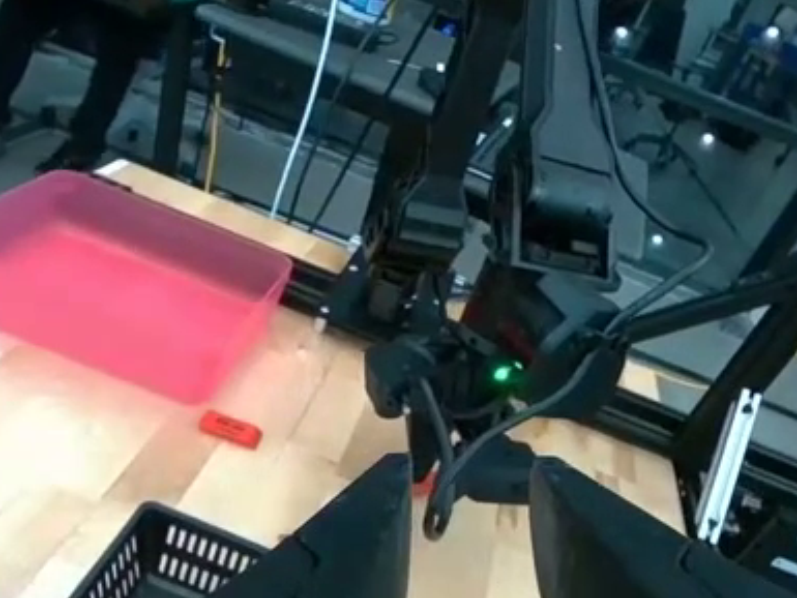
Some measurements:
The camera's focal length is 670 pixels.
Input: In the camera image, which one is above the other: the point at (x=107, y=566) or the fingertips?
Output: the fingertips
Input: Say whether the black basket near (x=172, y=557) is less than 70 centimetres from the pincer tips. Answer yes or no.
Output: yes
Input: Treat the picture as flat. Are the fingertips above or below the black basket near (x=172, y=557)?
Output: above
